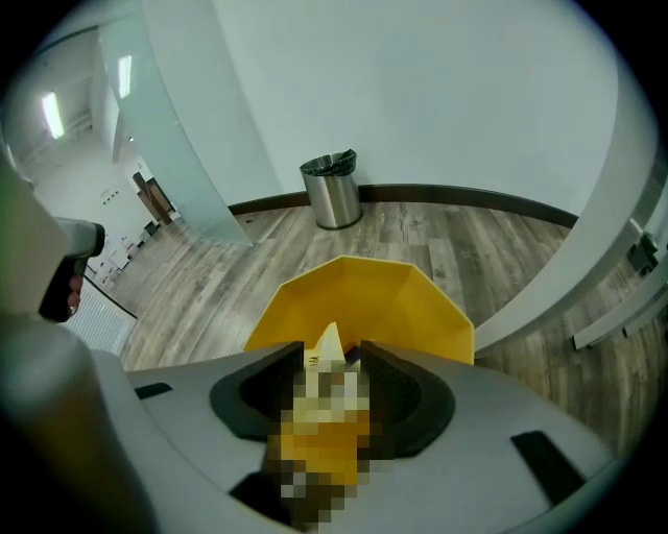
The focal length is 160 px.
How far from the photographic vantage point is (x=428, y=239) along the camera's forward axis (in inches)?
22.16

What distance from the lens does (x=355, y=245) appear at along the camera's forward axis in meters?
0.630

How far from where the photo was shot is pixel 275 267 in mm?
650

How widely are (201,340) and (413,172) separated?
3.883 ft

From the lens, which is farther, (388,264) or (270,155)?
(270,155)

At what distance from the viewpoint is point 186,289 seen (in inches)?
27.97

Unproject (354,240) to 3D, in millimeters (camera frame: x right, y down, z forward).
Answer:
(92, -100, 652)

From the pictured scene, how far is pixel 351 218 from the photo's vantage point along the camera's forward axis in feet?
2.298

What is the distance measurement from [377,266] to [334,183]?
1.618 feet

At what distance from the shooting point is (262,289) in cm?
58.5

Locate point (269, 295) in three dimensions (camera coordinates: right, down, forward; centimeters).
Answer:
(-23.3, 11.8, 55.8)

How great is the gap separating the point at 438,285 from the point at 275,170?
1008 millimetres

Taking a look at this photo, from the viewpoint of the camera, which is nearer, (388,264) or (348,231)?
(388,264)

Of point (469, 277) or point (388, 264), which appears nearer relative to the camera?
point (388, 264)

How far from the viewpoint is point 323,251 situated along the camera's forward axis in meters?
0.648

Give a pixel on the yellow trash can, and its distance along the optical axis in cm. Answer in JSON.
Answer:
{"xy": [355, 296], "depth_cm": 23.6}

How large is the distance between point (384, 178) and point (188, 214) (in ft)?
4.387

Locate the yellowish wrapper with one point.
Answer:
(326, 341)

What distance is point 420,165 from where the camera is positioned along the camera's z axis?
1.998 feet
